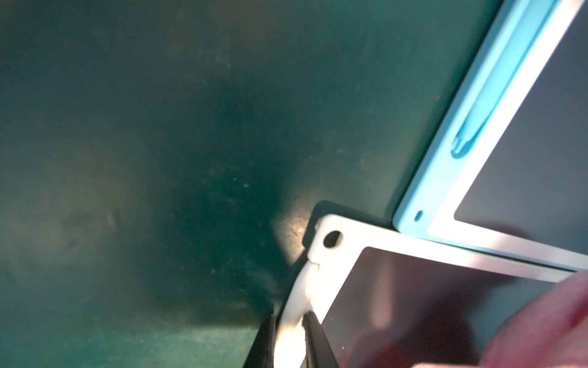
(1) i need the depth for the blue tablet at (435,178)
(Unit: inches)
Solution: 3 in
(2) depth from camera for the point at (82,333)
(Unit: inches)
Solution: 3 in
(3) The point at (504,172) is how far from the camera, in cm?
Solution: 8 cm
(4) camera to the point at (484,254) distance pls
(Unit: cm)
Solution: 10 cm
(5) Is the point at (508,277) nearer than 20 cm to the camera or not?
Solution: yes
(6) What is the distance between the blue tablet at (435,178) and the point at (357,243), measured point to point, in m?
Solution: 0.04 m
